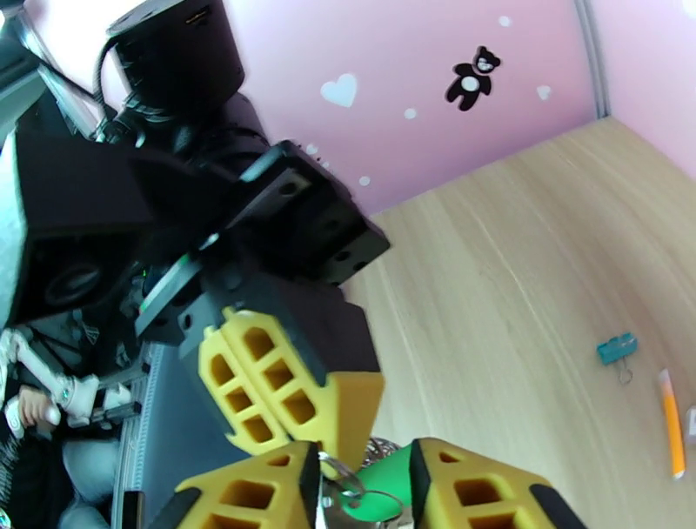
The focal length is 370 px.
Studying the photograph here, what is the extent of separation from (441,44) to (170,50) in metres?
0.639

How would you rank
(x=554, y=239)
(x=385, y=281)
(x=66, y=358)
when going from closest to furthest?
(x=554, y=239)
(x=385, y=281)
(x=66, y=358)

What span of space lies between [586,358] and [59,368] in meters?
3.447

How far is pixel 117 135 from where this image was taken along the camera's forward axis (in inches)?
6.02

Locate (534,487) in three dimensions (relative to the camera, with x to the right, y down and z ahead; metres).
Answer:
(0.037, 0.045, 0.060)

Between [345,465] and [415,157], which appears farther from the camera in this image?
[415,157]

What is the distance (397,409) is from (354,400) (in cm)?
36.7

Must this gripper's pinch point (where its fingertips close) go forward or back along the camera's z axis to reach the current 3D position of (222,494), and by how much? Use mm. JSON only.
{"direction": "back", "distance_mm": 28}

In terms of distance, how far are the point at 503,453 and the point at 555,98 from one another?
0.738 m

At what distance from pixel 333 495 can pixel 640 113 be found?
2.794ft

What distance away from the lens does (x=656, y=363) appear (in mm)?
311

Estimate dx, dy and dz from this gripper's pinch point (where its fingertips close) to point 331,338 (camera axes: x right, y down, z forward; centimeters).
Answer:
(-1.1, -2.8, 2.7)

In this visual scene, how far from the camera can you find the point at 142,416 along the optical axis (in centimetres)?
65.5

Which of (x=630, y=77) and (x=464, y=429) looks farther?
(x=630, y=77)

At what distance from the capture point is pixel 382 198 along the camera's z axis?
0.801m

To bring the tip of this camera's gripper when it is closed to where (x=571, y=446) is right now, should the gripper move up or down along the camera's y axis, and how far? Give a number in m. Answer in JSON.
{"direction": "down", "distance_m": 0.139}

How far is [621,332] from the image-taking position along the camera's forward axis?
36.1cm

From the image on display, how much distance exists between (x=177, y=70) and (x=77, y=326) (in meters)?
2.949

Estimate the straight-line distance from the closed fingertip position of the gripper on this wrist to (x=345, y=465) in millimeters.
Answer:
19

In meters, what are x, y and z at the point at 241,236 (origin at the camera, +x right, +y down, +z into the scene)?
(-0.041, -0.013, 0.121)

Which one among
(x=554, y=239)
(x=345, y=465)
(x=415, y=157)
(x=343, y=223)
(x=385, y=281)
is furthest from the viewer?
(x=415, y=157)

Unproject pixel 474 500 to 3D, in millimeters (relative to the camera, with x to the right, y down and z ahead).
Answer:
(28, 55, 73)

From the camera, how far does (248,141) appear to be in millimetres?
162

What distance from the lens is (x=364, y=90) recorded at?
64.0 centimetres

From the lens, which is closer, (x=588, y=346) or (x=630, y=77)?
(x=588, y=346)

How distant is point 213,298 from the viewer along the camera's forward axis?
11.5 centimetres

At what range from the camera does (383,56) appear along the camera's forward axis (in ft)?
1.961
